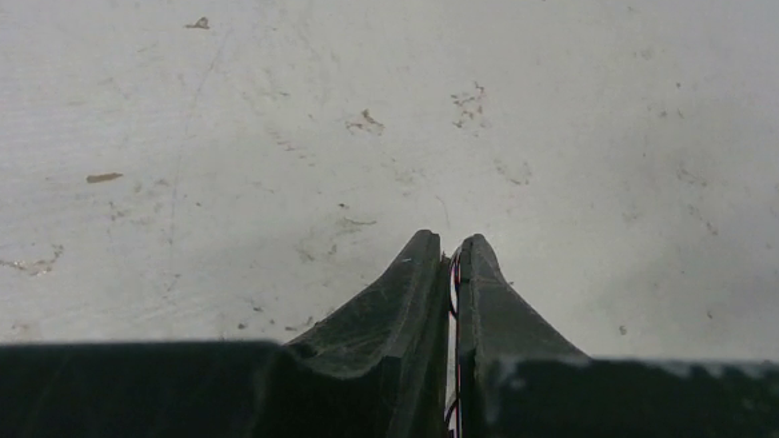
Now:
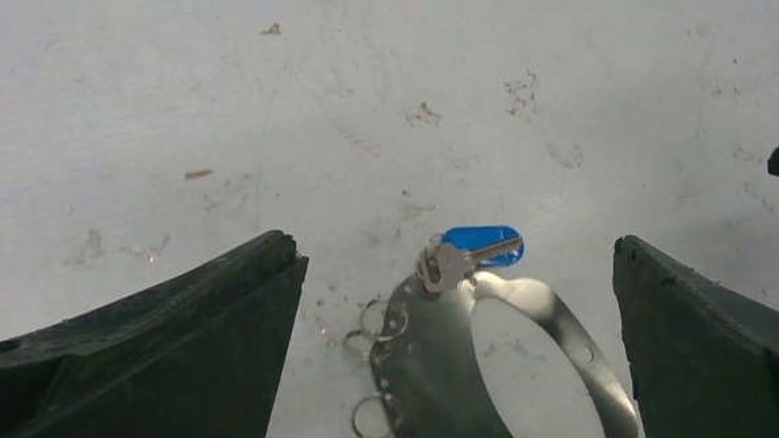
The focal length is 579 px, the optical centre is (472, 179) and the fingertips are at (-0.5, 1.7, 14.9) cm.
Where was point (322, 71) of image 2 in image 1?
[254, 71]
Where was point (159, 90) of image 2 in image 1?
[60, 81]
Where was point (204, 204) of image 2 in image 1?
[109, 213]
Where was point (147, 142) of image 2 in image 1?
[42, 139]
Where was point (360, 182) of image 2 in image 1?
[293, 192]
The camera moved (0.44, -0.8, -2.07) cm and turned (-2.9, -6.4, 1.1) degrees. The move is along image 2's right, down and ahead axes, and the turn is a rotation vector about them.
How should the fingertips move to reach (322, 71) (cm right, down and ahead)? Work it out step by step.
Match in image 1: (254, 71)
Lens distortion: small
Corrected for the turn = (254, 71) rotated by (2.9, 6.4, -1.1) degrees = (321, 48)
Shift in y = 48 − 71 = -23 px
Pixels from centre = 48 − 179 = -131 px
Depth = (focal length × move down − pixels from centre × move ahead) / shift = (579 × (-0.8) − (-131) × (-2.07)) / (-23) = (-463.2 − 271.17) / (-23) = -734.37 / (-23) = 31.9 cm
Right of the camera = (x − centre x) × depth / focal length = (322 − 472) × 31.9 / 579 = -8.3 cm
Down from the camera = (y − centre y) × depth / focal length = (71 − 179) × 31.9 / 579 = -6.0 cm
Offset = (right, down, depth) − fingertips = (-8.3, -6.0, 31.9) − (-0.5, 1.7, 14.9) = (-7.8, -7.7, 17.0) cm
Between the fingers? no
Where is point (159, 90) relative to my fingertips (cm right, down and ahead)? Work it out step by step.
Match in image 1: (60, 81)
Lens distortion: small
Corrected for the turn = (60, 81) rotated by (2.9, 6.4, -1.1) degrees = (146, 65)
Shift in y = 65 − 90 = -25 px
Pixels from centre = 65 − 179 = -114 px
Depth = (focal length × move down − pixels from centre × move ahead) / shift = (579 × (-0.8) − (-114) × (-2.07)) / (-25) = (-463.2 − 235.98) / (-25) = -699.18 / (-25) = 28.0 cm
Right of the camera ≈ -15.3 cm
Down from the camera ≈ -4.4 cm
Offset = (right, down, depth) − fingertips = (-15.3, -4.4, 28.0) − (-0.5, 1.7, 14.9) = (-14.8, -6.1, 13.1) cm
Between the fingers? no
